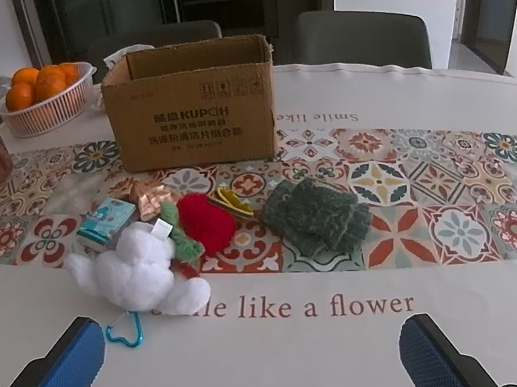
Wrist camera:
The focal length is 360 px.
[request] After a quarter turn to the left, which edge would the white plush be closer to, the bottom or top?
[reply] bottom
[request] If both sat the same distance from one lamp, which of the brown cardboard box at 194,102 or the red fuzzy toy would cast the larger shadow?
[reply] the brown cardboard box
[request] Pushed sideways the short way to the frame's border, which border does the white plush hit, left or right?
[reply] left
